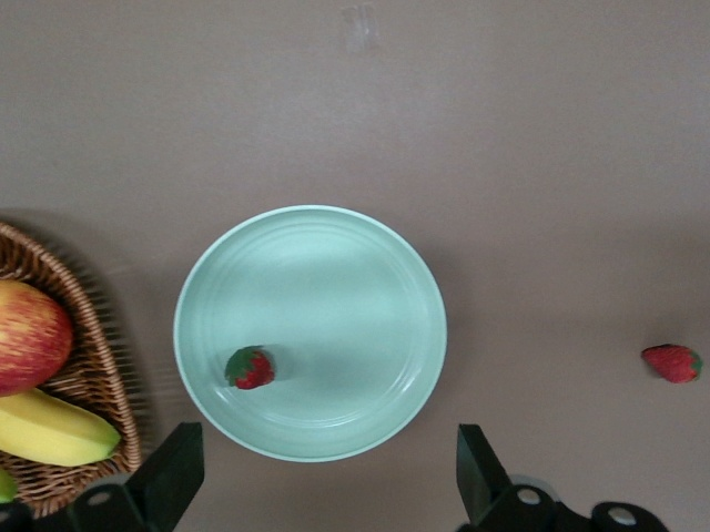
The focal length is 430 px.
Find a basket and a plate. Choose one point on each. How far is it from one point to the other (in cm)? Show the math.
Basket: pixel (95, 378), depth ≈ 31.6 cm
Plate: pixel (312, 333), depth ≈ 33.6 cm
Difference across the image ≈ 16.2 cm
Depth difference = 33.6 - 31.6 = 2.0 cm
Distance = √(difference across the image² + depth difference²) = √(16.2² + 2.0²) = 16.3 cm
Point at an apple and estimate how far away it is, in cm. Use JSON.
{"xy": [29, 336], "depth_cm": 26.1}
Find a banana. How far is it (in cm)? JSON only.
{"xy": [50, 431], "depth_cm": 28.9}
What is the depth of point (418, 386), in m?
0.334
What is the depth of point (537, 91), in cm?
31.6
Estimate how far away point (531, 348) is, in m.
0.354
